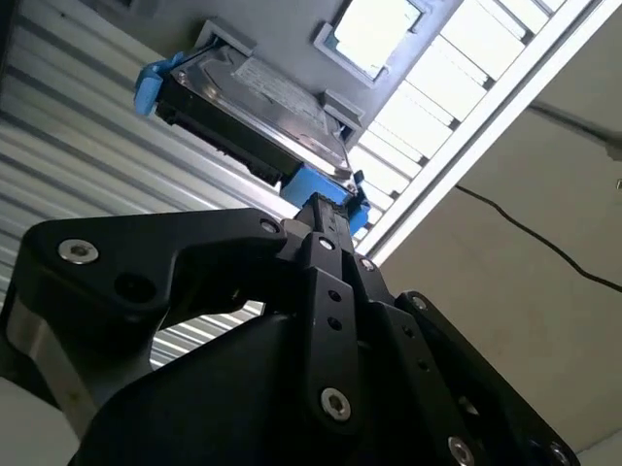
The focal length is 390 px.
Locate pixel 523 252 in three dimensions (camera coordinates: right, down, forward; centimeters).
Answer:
(74.7, 7.6, 133.5)

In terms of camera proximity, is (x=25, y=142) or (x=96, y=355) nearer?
(x=96, y=355)

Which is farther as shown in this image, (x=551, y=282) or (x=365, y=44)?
(x=551, y=282)

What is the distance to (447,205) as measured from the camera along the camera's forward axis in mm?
1231

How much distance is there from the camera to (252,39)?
0.918 feet

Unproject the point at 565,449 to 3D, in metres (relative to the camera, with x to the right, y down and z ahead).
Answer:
(0.054, 0.046, 0.080)

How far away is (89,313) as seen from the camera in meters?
0.07

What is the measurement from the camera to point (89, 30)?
0.931 ft

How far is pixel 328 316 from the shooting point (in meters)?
0.09

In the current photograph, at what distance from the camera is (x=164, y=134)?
1.075ft

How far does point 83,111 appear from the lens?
317mm

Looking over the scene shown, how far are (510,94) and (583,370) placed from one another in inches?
73.26

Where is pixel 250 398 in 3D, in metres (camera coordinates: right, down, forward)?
(-0.010, 0.030, 0.068)

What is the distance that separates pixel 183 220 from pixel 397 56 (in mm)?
247

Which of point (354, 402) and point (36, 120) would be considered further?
point (36, 120)

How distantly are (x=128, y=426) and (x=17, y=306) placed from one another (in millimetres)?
36

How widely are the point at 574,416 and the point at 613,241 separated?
42.00 inches

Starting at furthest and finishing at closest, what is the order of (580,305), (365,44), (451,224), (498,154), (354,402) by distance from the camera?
(580,305) > (451,224) > (498,154) > (365,44) > (354,402)

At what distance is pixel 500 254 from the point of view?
133.7 centimetres

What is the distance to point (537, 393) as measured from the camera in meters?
1.77

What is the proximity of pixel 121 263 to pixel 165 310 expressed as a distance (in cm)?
1.3

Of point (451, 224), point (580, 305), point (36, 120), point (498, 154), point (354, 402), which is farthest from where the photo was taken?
point (580, 305)

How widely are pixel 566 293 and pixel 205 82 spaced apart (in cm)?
166.5
